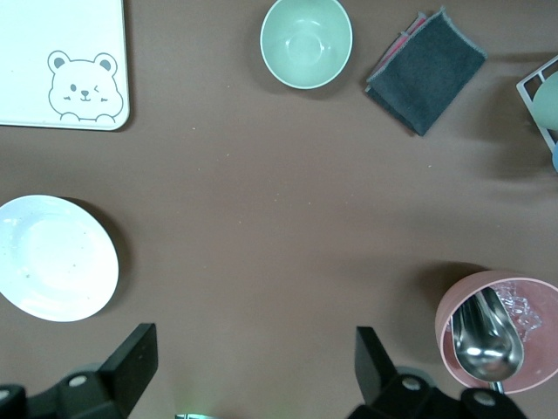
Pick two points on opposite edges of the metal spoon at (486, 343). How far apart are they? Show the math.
True span ~ 9.9 cm
Edge pixels: (457, 359), (516, 328)
Span in the image = sqrt((516 - 457)**2 + (359 - 328)**2) = 67 px
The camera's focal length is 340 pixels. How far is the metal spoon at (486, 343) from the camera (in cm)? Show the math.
Depth = focal length * true span / span in the image = 340 * 9.9 / 67 = 50.2 cm
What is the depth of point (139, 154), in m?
0.538
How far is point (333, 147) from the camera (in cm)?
52.6
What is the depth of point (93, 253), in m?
0.577
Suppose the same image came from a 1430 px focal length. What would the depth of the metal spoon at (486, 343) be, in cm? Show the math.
Depth = focal length * true span / span in the image = 1430 * 9.9 / 67 = 211.3 cm
